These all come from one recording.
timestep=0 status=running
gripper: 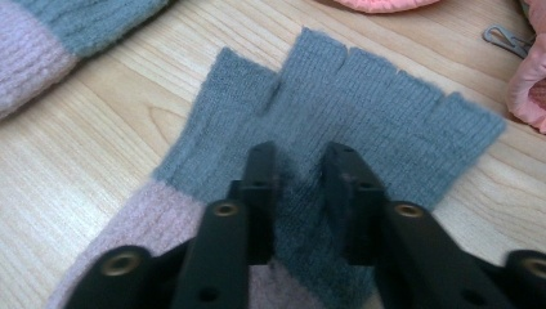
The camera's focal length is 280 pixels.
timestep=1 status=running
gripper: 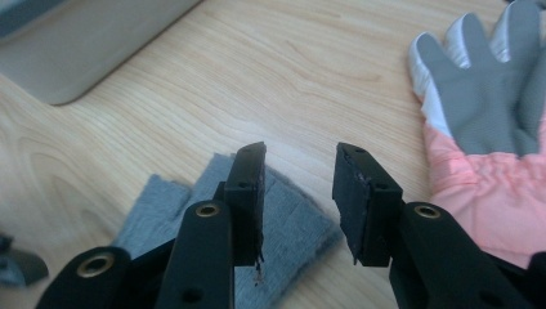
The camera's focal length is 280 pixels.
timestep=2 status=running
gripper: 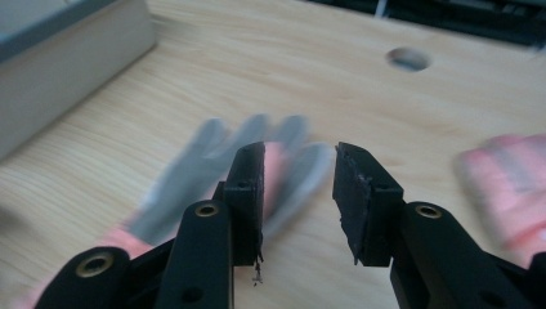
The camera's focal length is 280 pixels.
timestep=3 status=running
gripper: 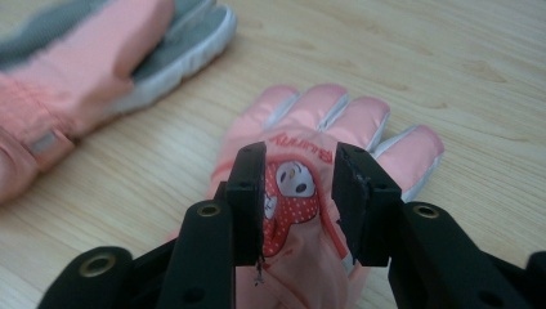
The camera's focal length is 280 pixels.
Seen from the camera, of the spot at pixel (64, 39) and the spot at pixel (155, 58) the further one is the spot at pixel (155, 58).
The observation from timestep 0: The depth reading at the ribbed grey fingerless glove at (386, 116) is 10.0cm.
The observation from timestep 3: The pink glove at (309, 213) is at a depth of 11.5cm.
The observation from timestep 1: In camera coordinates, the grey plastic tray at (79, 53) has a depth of 24.9cm.
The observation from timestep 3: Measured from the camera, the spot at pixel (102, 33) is 15.2cm away.
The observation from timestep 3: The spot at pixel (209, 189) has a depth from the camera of 16.1cm.
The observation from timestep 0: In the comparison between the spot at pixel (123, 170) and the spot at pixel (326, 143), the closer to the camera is the spot at pixel (326, 143).
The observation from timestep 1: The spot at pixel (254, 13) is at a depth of 30.6cm.
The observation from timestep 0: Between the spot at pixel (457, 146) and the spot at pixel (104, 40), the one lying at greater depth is the spot at pixel (104, 40).
